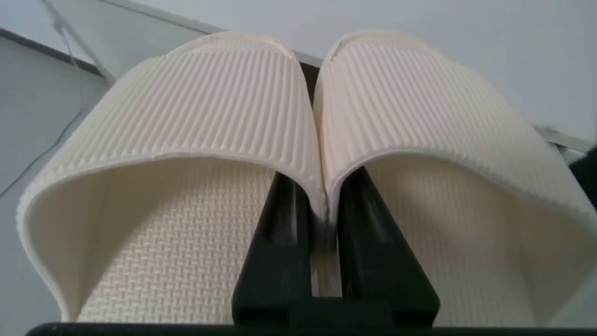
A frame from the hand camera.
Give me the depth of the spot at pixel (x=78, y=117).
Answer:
Roughly 4 feet from the viewpoint.
